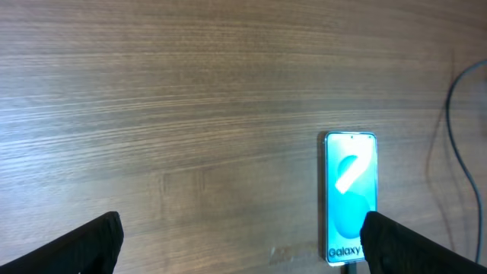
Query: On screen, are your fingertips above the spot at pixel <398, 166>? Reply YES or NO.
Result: NO.
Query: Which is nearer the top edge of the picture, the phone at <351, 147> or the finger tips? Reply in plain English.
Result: The phone at <351, 147> is nearer the top of the picture than the finger tips.
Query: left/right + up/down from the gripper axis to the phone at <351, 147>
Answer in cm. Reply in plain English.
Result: In the tool frame, pointing the fingers straight at the phone at <351, 147> calls for a shift of 12.4 cm to the right and 6.2 cm down.
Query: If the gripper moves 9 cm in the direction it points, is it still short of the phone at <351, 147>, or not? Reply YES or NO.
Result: YES
